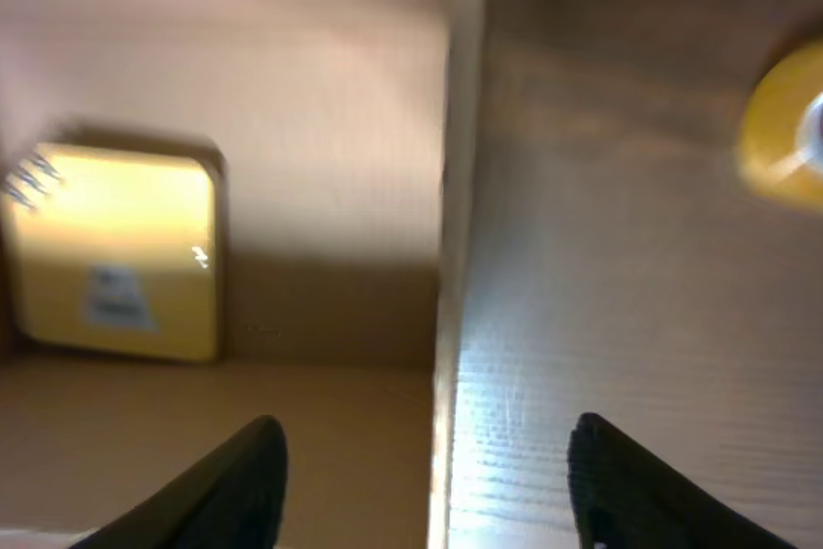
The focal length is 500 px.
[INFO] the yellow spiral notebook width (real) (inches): 3
